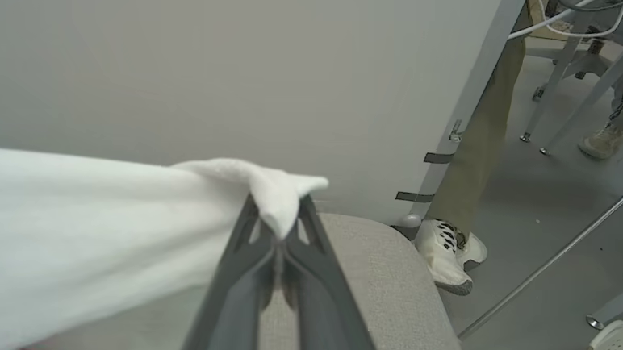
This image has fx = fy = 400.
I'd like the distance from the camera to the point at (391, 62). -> Around 584 millimeters.
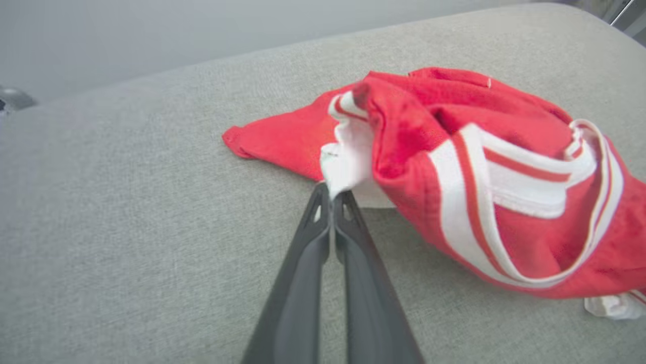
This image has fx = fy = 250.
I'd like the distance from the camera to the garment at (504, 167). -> Around 83 millimeters.
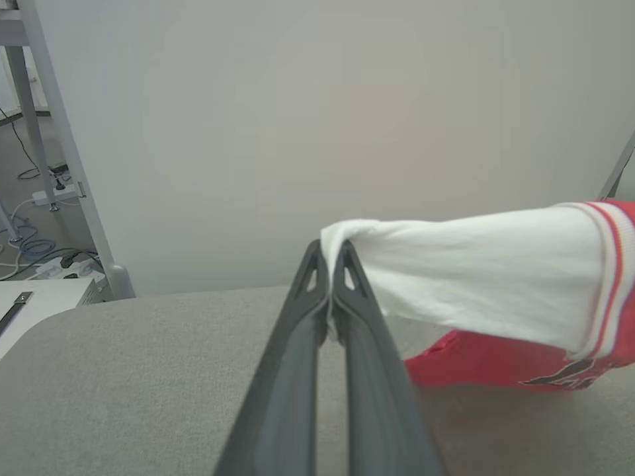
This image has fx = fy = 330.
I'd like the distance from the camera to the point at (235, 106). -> Around 574 millimeters.
